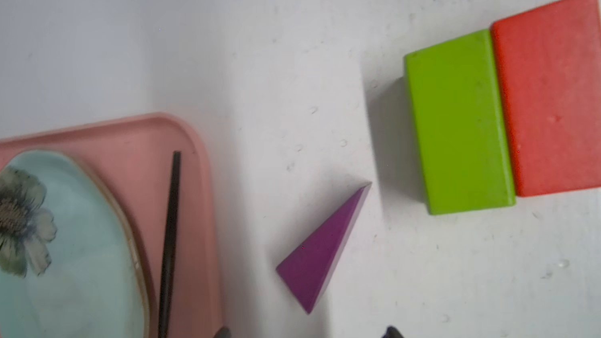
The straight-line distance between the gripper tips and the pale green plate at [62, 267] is 0.242 meters.
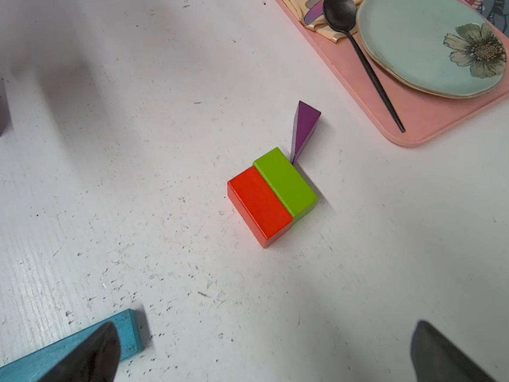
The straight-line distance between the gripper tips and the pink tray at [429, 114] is 0.340 meters.
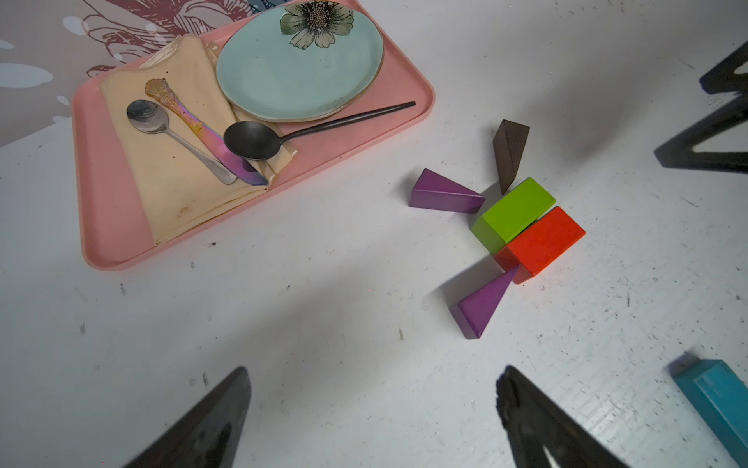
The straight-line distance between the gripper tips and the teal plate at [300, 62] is 0.351 meters.
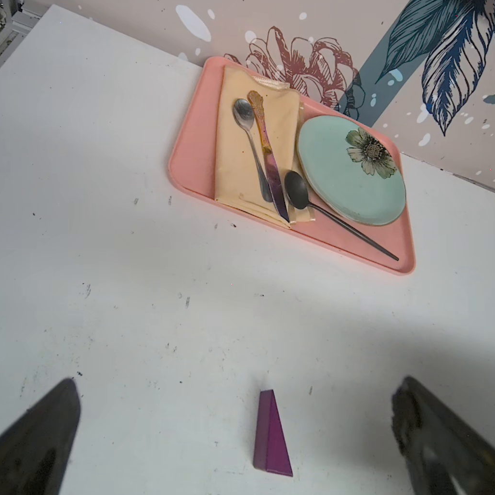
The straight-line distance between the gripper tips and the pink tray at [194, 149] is 0.371 meters.
